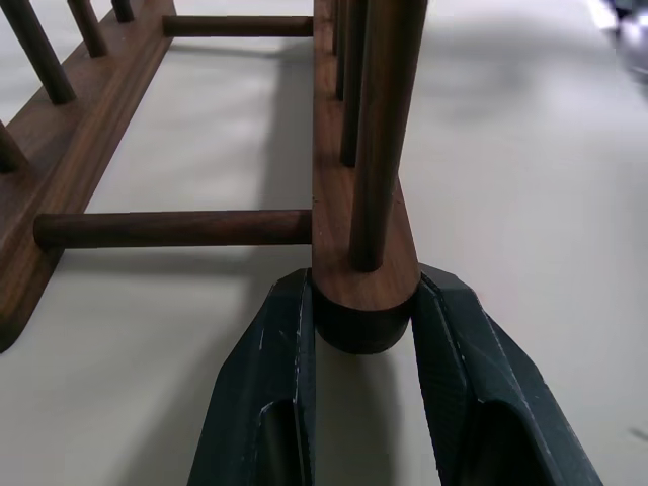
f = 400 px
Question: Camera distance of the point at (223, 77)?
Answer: around 200 mm

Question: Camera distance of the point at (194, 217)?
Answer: around 106 mm

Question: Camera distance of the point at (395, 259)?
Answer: around 89 mm

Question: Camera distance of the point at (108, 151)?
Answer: around 157 mm

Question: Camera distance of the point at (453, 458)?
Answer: around 66 mm

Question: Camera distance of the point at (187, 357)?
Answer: around 102 mm

